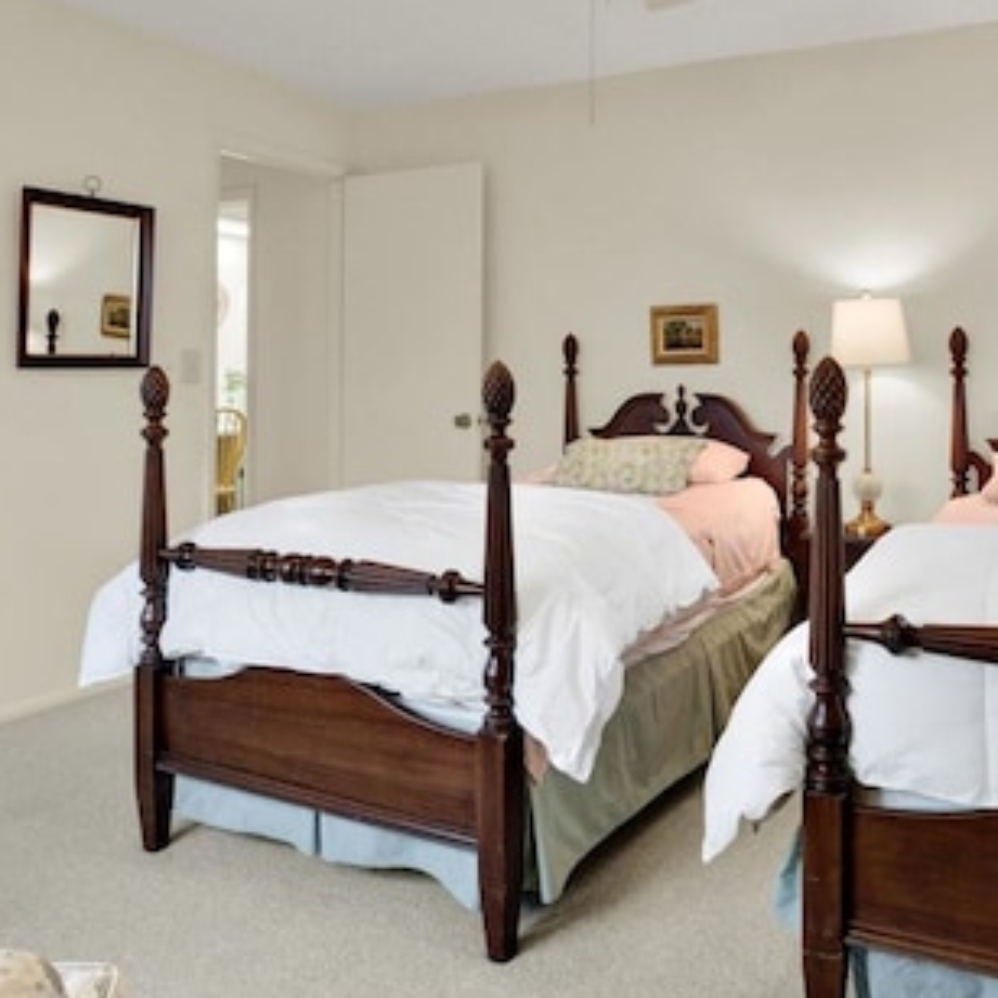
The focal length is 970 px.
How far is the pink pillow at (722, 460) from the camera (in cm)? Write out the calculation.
Edges: (692, 464), (749, 463)
True span ≈ 22.5 cm
Span in pixels = √((749 - 692)² + (464 - 463)²) = 57 px
Depth = focal length · true span / span in pixels = 970 · 22.5 / 57 = 382.9 cm
